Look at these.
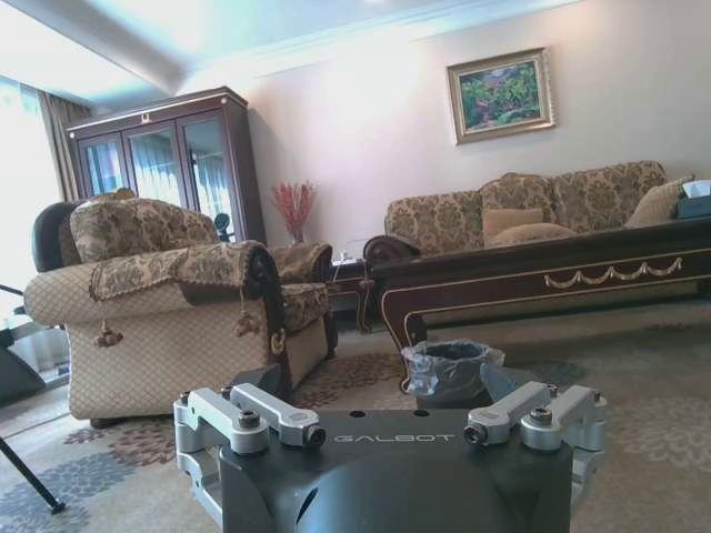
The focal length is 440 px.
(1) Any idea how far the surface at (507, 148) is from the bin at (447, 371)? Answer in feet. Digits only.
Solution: 9.8
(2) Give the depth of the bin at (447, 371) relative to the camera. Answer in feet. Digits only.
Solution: 3.6
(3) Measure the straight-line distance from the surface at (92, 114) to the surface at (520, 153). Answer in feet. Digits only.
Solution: 13.1
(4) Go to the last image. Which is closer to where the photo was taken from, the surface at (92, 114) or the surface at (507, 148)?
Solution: surface at (507, 148)
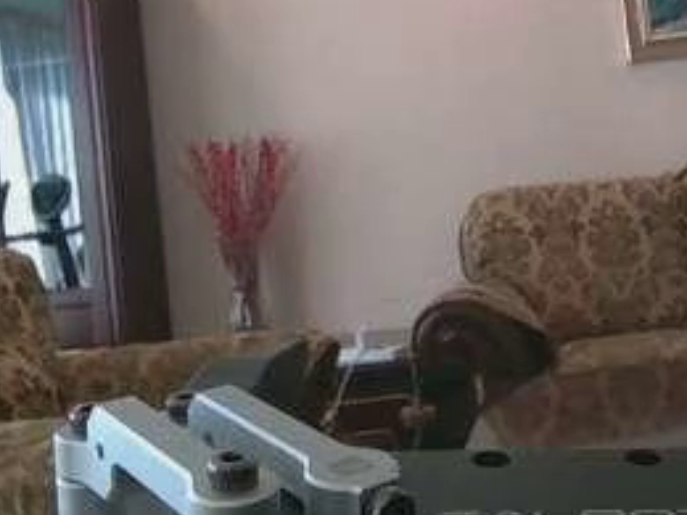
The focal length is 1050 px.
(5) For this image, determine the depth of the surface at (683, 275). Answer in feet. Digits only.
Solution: 10.8
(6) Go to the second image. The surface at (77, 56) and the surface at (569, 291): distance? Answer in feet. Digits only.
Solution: 6.0
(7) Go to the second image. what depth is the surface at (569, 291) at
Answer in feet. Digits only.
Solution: 11.1
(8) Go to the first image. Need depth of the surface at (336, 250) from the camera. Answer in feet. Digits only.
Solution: 12.8
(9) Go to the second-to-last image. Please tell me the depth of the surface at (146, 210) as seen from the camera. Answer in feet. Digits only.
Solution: 6.6
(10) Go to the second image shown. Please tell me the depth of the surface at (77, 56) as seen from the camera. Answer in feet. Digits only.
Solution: 11.9
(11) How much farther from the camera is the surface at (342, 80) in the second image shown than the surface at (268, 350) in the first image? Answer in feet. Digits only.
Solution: 7.2
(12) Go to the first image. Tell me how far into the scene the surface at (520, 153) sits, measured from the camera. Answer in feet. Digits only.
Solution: 11.8
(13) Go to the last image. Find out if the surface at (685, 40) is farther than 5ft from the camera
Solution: yep
